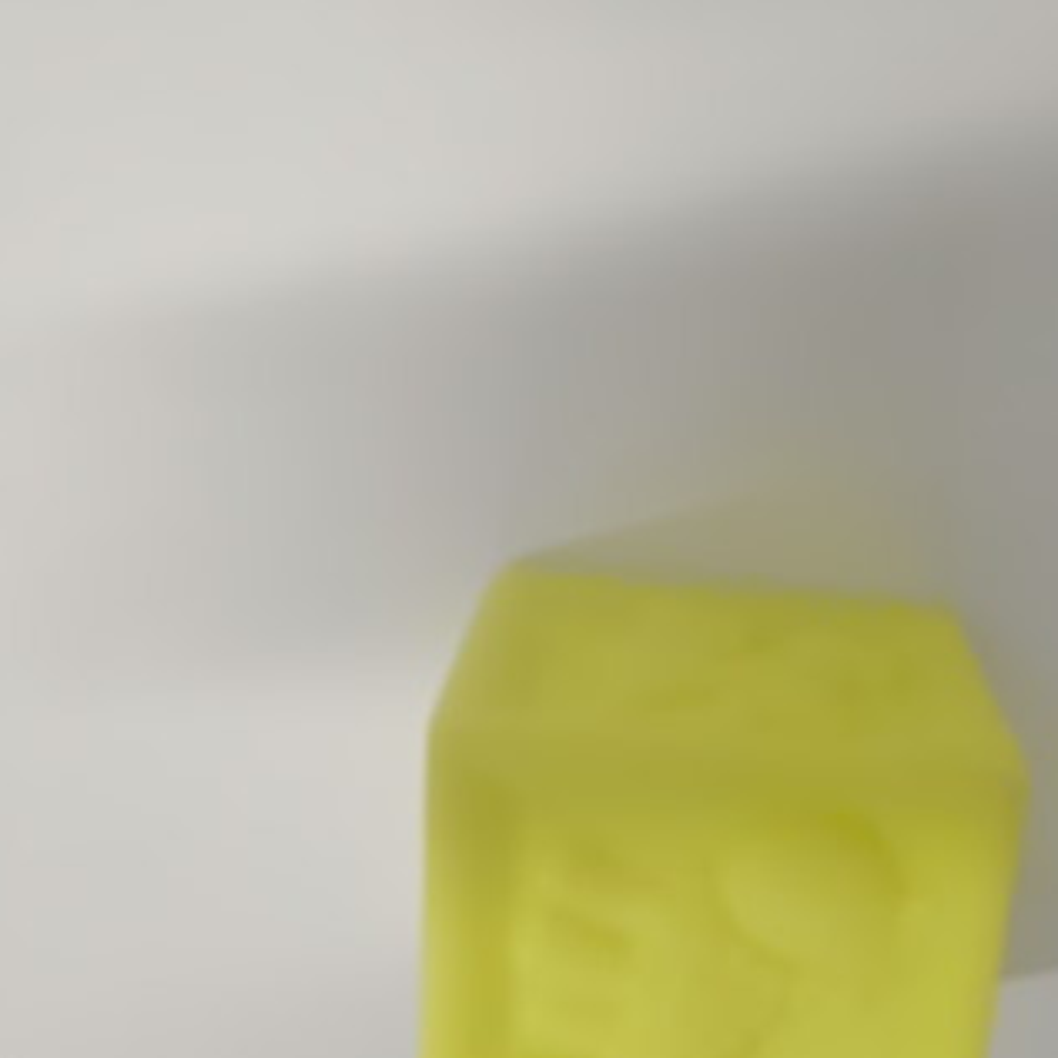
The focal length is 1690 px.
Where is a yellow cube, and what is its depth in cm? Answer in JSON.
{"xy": [724, 811], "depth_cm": 15.0}
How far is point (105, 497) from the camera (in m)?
0.199
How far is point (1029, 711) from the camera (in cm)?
20.5
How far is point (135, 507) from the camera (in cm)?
19.9
